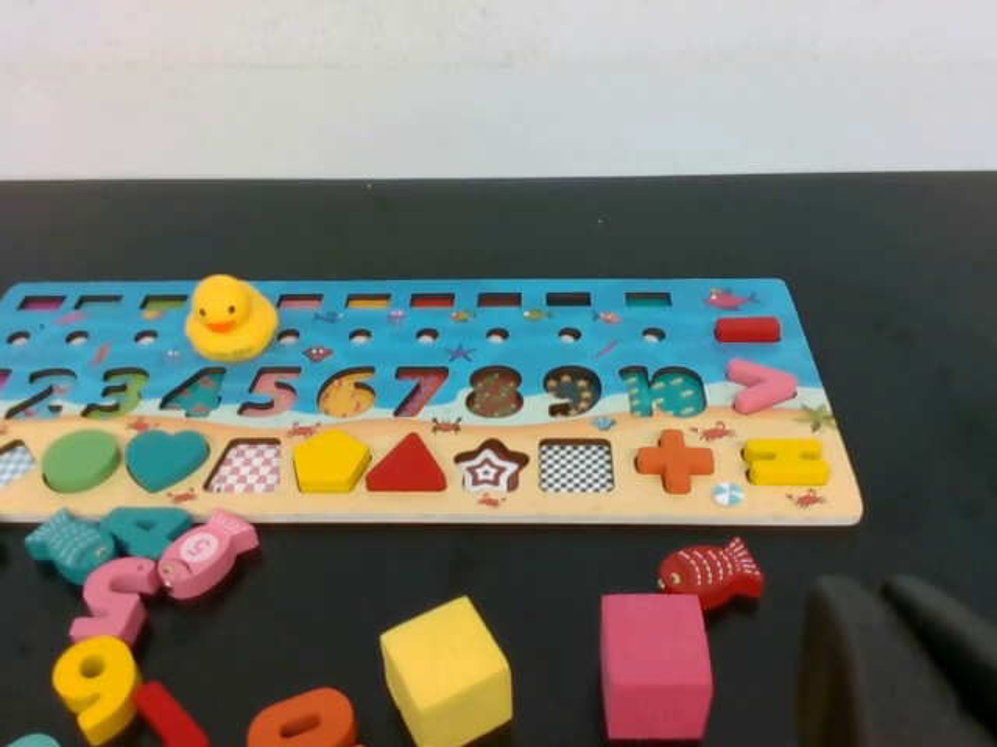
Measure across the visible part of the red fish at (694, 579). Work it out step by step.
True size ≈ 3.9 cm
Endpoints: (661, 587), (755, 565)
Apparent size = sqrt((755 - 661)^2 + (587 - 565)^2) = 97 px
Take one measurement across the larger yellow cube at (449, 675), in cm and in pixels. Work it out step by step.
True size ≈ 4.2 cm
Endpoints: (395, 702), (500, 650)
Apparent size = sqrt((500 - 395)^2 + (702 - 650)^2) = 117 px
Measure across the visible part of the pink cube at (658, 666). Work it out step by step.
True size ≈ 3.4 cm
Endpoints: (602, 666), (709, 666)
Apparent size = 709 - 602 = 107 px
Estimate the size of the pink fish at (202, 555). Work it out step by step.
True size ≈ 4.0 cm
Endpoints: (167, 590), (240, 519)
Apparent size = sqrt((240 - 167)^2 + (590 - 519)^2) = 102 px
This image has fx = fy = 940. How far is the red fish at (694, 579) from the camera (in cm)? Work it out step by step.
Distance = focal length * true size / apparent size = 940 * 3.9 / 97 = 37.8 cm
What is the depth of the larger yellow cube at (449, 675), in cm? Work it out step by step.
Distance = focal length * true size / apparent size = 940 * 4.2 / 117 = 33.7 cm
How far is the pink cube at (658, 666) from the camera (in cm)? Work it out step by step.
Distance = focal length * true size / apparent size = 940 * 3.4 / 107 = 29.9 cm
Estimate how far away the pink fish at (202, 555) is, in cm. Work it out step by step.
Distance = focal length * true size / apparent size = 940 * 4.0 / 102 = 36.9 cm
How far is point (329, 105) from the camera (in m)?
0.649
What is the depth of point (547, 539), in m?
0.400
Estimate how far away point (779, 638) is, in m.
0.361
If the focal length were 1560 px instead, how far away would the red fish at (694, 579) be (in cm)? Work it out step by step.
Distance = focal length * true size / apparent size = 1560 * 3.9 / 97 = 62.7 cm
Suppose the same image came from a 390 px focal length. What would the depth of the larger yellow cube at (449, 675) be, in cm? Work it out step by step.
Distance = focal length * true size / apparent size = 390 * 4.2 / 117 = 14.0 cm
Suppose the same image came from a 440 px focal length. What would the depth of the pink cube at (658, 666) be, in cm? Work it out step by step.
Distance = focal length * true size / apparent size = 440 * 3.4 / 107 = 14.0 cm
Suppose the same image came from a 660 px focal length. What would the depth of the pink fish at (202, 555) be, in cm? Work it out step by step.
Distance = focal length * true size / apparent size = 660 * 4.0 / 102 = 25.9 cm
